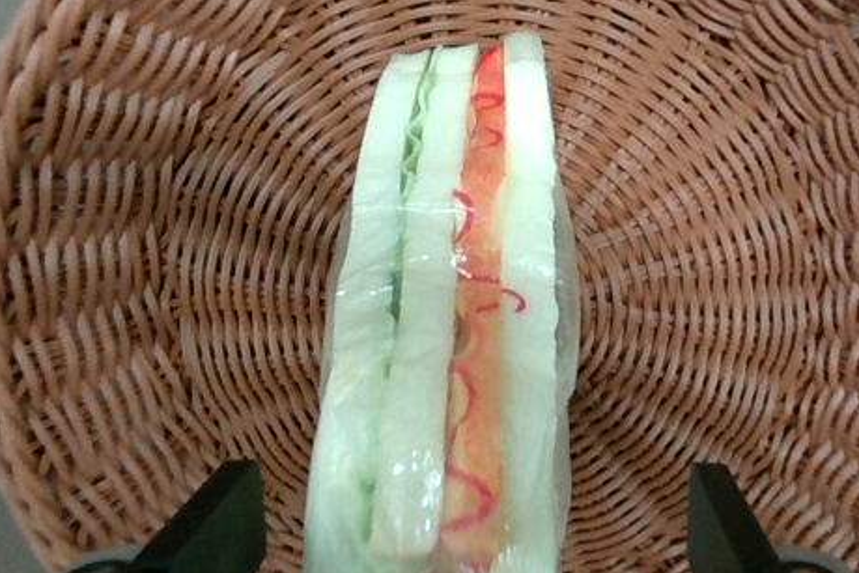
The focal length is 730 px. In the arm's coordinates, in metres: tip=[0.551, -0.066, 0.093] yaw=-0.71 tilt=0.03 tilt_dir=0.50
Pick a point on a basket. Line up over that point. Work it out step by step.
Basket: pixel (830, 215)
Where the gripper would land: (481, 474)
Error right in the image ≈ 0.111 m
Error up in the image ≈ 0.049 m
Image right, in the arm's axes = (cos(yaw), sin(yaw)) = (cos(-0.71), sin(-0.71)) = (0.758, -0.652)
Image up, in the arm's axes = (-sin(yaw), cos(yaw)) = (0.652, 0.758)
Move = error right × image right + error up × image up = 0.111 × (0.758, -0.652) + 0.049 × (0.652, 0.758) = (0.116, -0.035) m
New position = tip + move = (0.551, -0.066) + (0.116, -0.035) = (0.667, -0.101) m
Distance to move = √(0.116² + (-0.035)²) = 0.121 m
Lined up already (within 0.02 m)? 0.121 ≥ 0.02, so no
